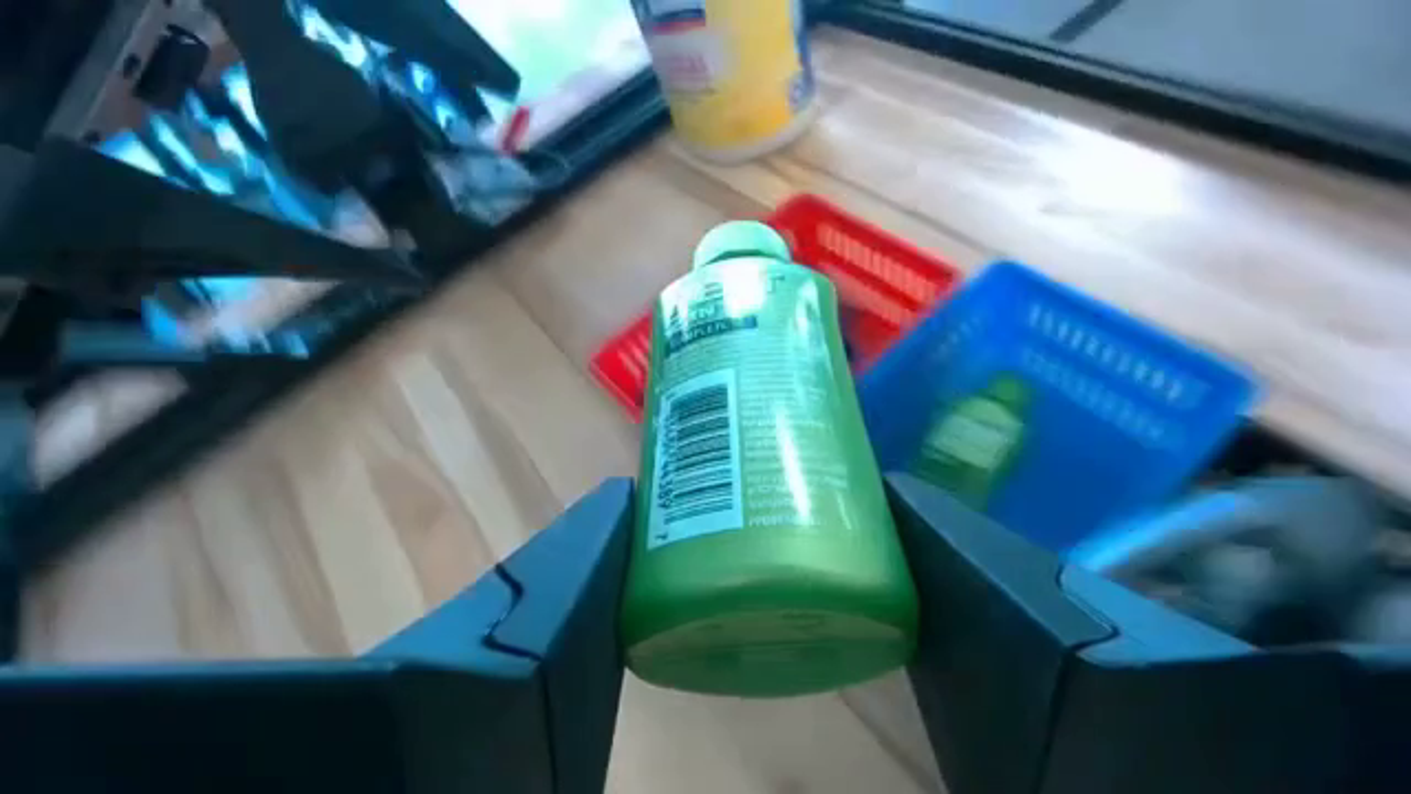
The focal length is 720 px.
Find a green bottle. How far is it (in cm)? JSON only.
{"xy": [772, 594], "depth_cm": 7.8}
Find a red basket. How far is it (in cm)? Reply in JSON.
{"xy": [889, 276], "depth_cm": 36.3}
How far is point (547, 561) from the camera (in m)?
0.077
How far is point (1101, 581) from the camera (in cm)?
7.1
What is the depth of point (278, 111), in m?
0.414
